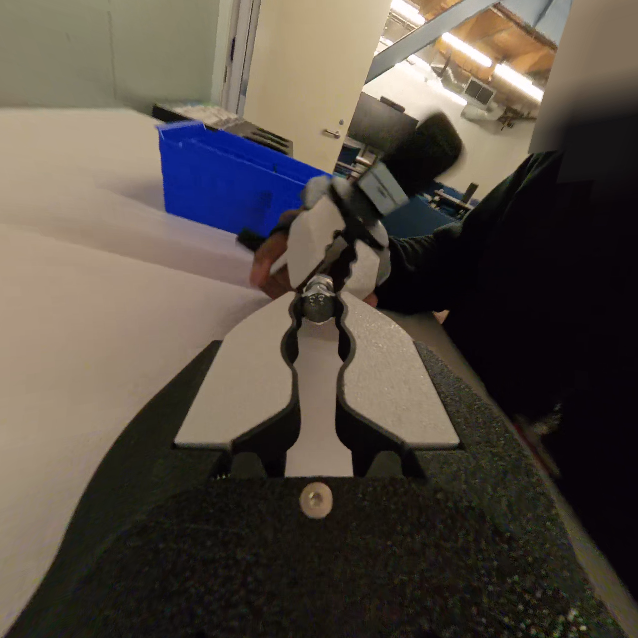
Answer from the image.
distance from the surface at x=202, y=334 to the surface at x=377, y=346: 0.177 m
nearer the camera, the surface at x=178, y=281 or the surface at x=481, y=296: the surface at x=178, y=281
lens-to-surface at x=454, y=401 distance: 0.075 m
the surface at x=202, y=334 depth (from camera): 0.225 m
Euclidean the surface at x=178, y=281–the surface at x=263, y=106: 2.735 m
